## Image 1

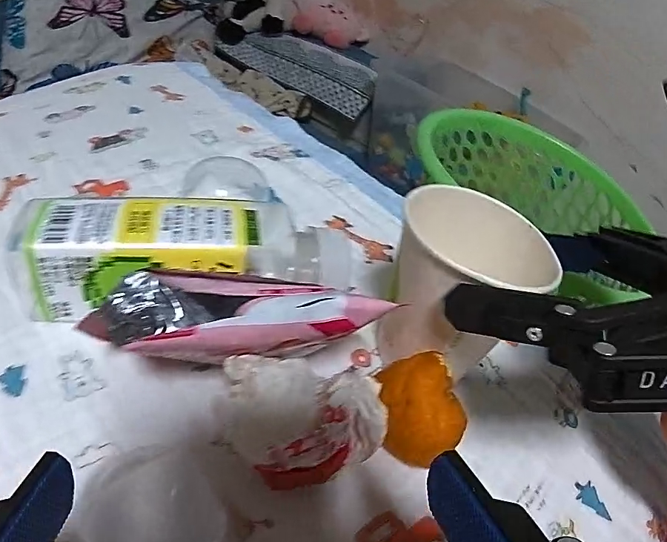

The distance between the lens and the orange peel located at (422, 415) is 17 cm.
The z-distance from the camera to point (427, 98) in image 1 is 83 cm.
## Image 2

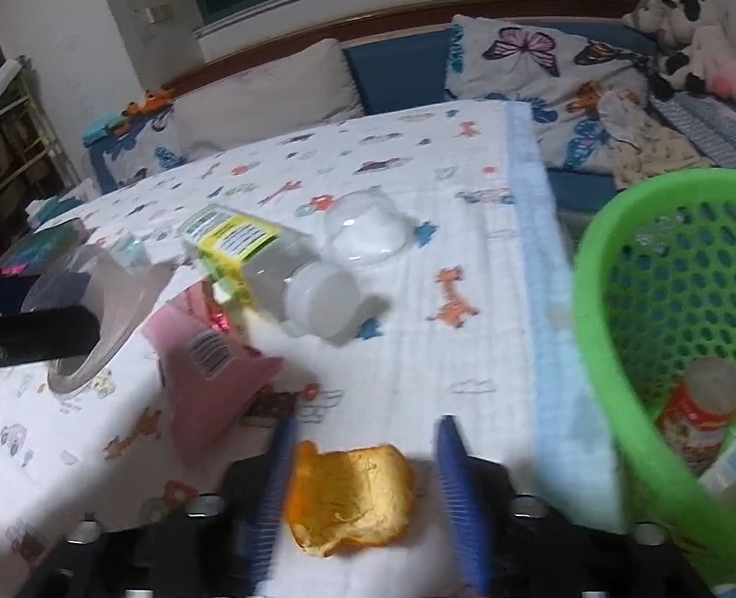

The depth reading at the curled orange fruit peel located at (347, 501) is 14 cm.
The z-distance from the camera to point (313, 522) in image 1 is 16 cm.
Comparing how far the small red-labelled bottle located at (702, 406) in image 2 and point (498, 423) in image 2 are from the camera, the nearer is point (498, 423) in image 2.
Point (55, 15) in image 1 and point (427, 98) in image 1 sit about 87 cm from each other.
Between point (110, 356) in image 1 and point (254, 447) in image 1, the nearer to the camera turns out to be point (254, 447) in image 1.
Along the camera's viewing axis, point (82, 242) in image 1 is 17 cm out.
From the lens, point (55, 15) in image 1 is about 82 cm away.
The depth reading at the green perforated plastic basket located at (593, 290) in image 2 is 17 cm.
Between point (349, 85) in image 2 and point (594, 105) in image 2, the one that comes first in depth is point (594, 105) in image 2.
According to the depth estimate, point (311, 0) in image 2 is 158 cm from the camera.
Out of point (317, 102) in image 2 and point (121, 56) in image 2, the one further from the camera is point (121, 56) in image 2.
